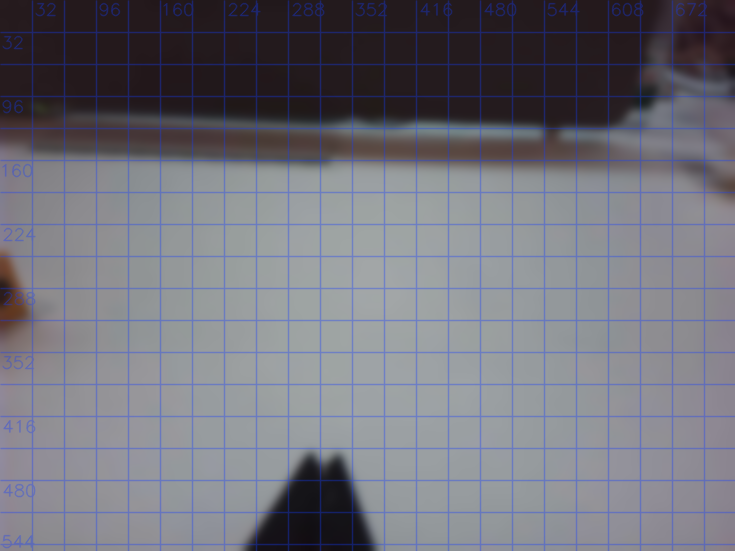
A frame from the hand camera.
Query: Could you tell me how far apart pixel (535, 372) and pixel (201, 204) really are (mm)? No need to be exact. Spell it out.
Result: three hundred sixty-three millimetres
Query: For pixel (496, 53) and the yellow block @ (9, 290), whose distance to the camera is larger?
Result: pixel (496, 53)
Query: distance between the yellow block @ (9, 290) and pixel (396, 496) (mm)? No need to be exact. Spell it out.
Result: two hundred eighty-seven millimetres
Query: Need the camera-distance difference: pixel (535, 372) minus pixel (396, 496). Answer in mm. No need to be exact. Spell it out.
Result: seventy-nine millimetres
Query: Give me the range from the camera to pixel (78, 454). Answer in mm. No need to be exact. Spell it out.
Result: two hundred sixty-eight millimetres
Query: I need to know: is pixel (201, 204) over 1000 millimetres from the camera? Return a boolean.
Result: false
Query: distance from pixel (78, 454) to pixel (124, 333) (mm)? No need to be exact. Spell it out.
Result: one hundred millimetres
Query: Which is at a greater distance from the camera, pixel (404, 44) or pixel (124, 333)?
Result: pixel (404, 44)
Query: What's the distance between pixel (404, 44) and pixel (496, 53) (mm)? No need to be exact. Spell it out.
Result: one hundred nineteen millimetres
